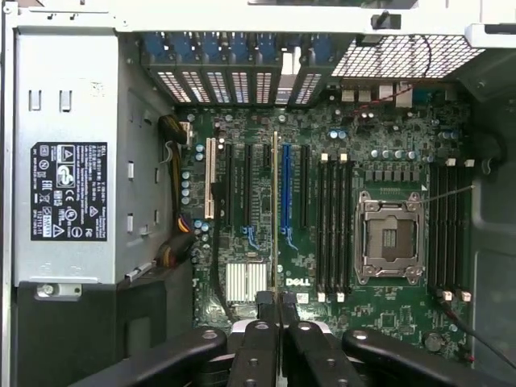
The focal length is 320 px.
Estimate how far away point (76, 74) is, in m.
0.20
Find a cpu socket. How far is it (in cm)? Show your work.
Pixel: (389, 227)
Opposite edges: (389, 276), (390, 200)
Size in the image = √((390 - 389)² + (276 - 200)²) = 76 px
Physical size ≈ 8.3 cm
Depth = focal length × physical size / size in the image = 320 × 8.3 / 76 = 34.9 cm
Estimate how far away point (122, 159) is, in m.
0.21
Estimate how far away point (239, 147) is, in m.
0.35
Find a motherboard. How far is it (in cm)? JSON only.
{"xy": [344, 215], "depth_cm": 34.9}
